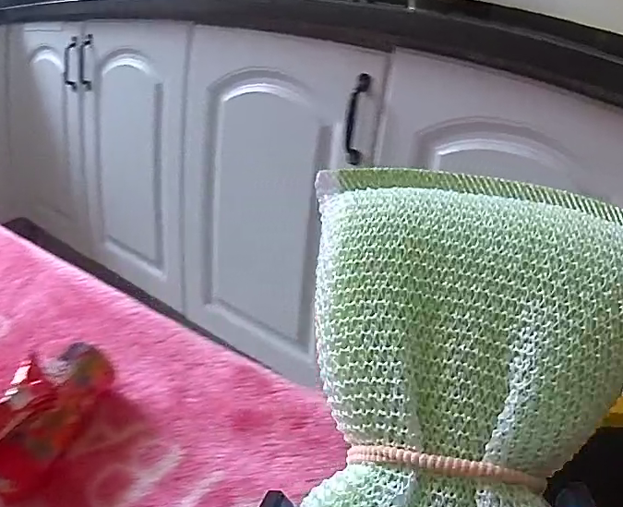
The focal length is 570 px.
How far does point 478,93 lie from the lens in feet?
2.103

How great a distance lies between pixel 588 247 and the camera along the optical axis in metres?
0.107

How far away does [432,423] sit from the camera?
0.104 meters

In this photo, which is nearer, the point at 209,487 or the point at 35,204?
the point at 209,487

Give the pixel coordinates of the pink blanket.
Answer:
(69, 336)

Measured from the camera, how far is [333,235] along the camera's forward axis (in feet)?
0.411

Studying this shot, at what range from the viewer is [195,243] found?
1.080 m

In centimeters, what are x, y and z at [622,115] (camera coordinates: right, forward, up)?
(32.3, 53.8, 16.3)

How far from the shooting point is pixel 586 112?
56.3 cm

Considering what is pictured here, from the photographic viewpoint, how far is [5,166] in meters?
1.520

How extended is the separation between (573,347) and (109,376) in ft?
0.789

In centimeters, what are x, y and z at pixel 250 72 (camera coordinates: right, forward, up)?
(-10.2, 86.1, 28.5)

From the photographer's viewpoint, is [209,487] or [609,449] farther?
[609,449]

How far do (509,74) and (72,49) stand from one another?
993mm

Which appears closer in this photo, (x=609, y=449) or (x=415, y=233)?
(x=415, y=233)

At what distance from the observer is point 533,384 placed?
10.0 cm

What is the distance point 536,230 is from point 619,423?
34.5 cm

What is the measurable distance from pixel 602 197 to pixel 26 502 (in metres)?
0.607
